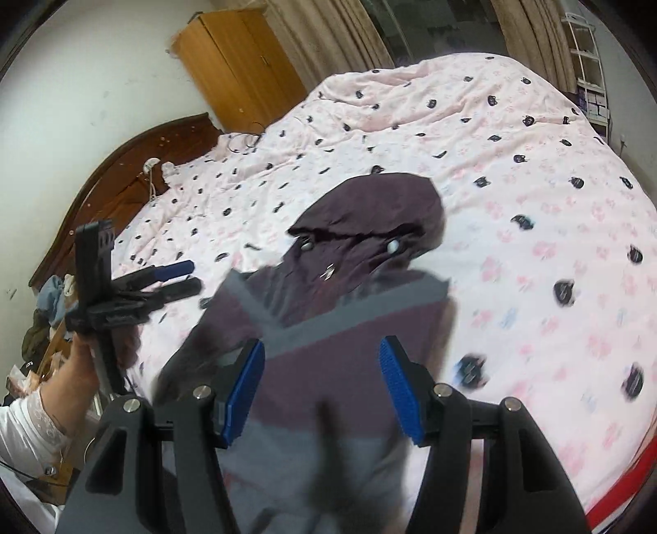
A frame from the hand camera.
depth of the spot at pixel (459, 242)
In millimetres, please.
Somewhere near 261 millimetres.

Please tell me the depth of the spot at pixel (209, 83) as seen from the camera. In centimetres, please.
Approximately 137 centimetres.

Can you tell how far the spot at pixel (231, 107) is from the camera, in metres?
Maybe 1.52 metres.

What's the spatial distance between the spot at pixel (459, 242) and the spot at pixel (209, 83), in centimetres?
About 208 centimetres, straight-line.

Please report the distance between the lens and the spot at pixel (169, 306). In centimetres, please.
I'd say 45 centimetres.

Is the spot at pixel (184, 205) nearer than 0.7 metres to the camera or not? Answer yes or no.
No.

